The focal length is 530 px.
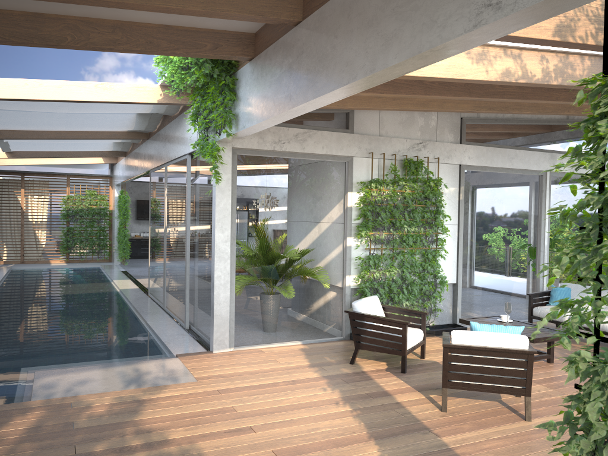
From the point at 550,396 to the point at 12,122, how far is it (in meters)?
9.50

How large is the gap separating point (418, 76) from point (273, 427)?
3606mm

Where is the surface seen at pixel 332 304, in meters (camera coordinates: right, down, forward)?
(0.40, 1.09, 7.55)

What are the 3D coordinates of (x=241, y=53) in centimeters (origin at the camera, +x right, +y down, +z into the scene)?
(-64, -180, 542)

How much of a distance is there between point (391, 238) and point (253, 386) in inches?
128

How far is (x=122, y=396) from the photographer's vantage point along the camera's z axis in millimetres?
5093

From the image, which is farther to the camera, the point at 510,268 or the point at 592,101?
the point at 510,268

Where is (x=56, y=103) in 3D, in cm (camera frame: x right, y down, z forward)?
(-370, -186, 787)

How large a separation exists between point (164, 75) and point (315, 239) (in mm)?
2997

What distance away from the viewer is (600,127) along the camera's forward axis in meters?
1.98

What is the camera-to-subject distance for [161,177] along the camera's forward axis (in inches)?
404

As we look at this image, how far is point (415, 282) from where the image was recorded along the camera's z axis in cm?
791

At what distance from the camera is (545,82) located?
19.8 ft

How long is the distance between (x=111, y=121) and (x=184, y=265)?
3570 mm

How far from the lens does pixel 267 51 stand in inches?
200

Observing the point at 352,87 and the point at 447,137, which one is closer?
the point at 352,87

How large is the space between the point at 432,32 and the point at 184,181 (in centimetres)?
610

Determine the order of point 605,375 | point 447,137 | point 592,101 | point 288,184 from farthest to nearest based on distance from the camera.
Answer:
point 447,137 → point 288,184 → point 592,101 → point 605,375

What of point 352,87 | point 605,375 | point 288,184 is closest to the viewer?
point 605,375

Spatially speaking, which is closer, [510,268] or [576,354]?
[576,354]

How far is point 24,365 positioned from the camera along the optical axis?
6369 mm

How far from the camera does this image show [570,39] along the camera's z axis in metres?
4.31

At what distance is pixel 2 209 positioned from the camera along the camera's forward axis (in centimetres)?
1787
